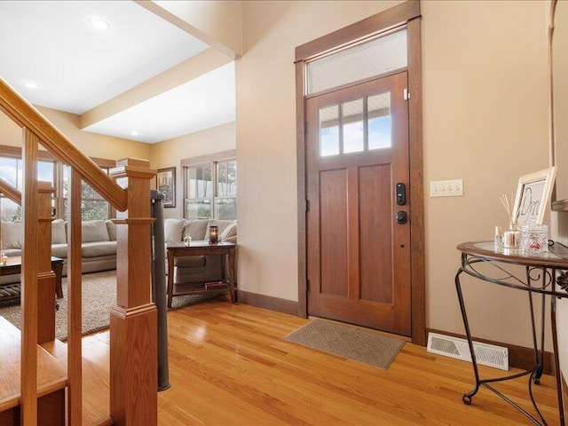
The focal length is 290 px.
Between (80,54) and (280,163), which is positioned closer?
(280,163)

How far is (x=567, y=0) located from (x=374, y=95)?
1.12 m

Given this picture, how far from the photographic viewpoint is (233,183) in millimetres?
5543

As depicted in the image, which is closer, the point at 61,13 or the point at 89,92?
the point at 61,13

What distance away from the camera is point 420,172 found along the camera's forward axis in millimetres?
2092

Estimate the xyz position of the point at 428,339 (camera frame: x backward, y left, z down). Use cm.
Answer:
(-204, -101, 89)

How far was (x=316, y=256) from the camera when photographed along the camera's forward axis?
8.59 feet

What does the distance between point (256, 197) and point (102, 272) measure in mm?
3300

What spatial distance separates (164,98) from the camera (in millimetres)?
4324

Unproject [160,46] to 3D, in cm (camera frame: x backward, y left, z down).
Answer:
(-352, 149, -201)

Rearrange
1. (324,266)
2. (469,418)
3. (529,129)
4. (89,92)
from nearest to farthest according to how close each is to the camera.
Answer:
(469,418)
(529,129)
(324,266)
(89,92)

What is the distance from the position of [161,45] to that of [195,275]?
9.19 ft

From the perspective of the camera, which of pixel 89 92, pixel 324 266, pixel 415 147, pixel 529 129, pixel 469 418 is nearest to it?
pixel 469 418

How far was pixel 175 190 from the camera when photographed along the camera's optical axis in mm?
6473

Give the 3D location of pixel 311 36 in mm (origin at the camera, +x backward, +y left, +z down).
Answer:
(-2650, -246, -1603)

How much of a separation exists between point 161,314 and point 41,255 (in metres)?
0.65

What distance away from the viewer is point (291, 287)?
109 inches

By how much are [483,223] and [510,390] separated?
0.94m

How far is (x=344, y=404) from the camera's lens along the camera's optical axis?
4.71ft

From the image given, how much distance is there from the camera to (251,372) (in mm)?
1729

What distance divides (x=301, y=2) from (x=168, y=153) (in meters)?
4.86

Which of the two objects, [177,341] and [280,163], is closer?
[177,341]

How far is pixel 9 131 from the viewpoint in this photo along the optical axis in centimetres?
502
